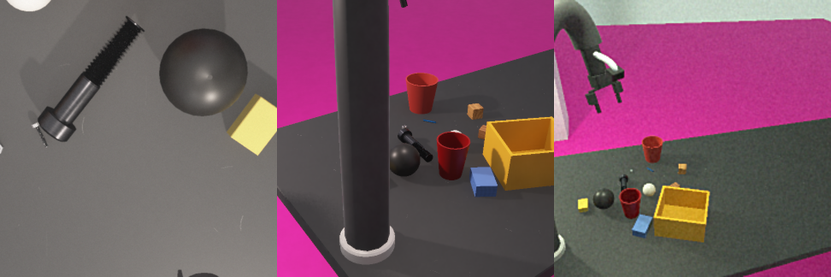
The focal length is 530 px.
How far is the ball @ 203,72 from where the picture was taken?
Somewhere near 14.8 in.
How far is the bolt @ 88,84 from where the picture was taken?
Somewhere near 16.4 in.
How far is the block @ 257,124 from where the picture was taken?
Somewhere near 17.1 in.
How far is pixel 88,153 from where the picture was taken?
Somewhere near 17.9 in.
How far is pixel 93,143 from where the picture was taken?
Somewhere near 17.8 in.
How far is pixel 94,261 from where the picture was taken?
Somewhere near 18.8 in.
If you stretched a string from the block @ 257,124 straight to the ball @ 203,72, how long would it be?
roughly 3.3 in
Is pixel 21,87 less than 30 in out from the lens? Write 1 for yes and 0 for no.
1
